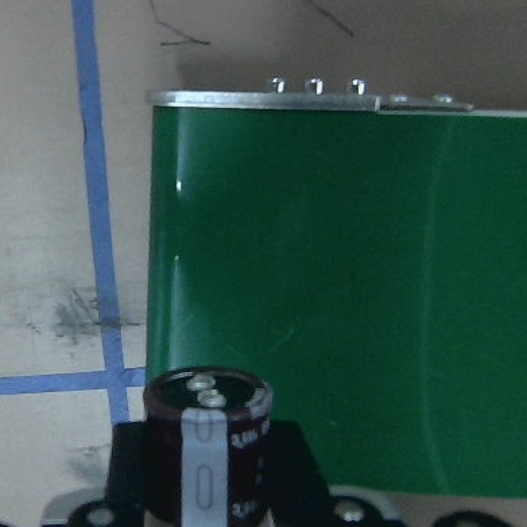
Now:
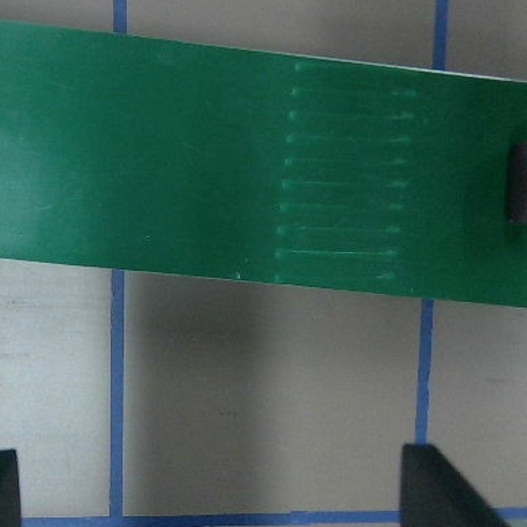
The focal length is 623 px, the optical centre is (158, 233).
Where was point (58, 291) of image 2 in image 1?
hidden
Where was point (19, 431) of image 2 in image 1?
out of view
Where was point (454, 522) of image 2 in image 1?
on the gripper
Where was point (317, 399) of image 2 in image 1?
out of view
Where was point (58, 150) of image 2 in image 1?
out of view
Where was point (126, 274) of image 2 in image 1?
out of view
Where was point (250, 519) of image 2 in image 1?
out of view
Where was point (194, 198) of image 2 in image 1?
out of view
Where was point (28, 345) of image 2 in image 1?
out of view
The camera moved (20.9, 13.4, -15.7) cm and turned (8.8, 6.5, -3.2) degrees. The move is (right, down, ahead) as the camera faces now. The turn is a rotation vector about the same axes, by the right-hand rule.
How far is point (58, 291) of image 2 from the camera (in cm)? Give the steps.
Match in image 1: hidden, so can't triangulate
Depth by eye ~ 47.7 cm
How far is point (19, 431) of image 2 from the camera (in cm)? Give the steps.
Match in image 1: out of view, so can't triangulate
Depth by eye ~ 48.4 cm
